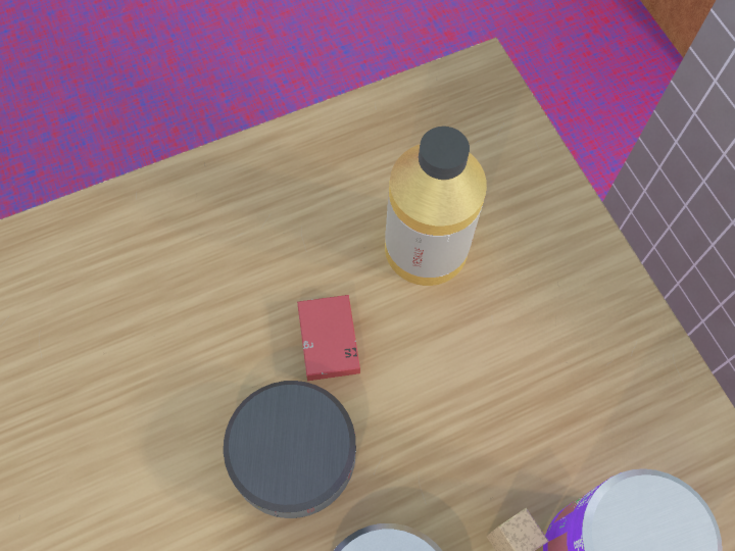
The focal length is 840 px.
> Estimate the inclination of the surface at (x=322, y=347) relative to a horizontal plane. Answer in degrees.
0°.
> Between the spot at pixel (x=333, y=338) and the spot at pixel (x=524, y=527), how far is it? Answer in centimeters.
18.0 cm.
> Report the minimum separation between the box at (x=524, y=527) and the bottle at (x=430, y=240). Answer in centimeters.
17.2 cm.
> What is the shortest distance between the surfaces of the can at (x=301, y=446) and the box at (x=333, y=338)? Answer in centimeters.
0.9 cm.
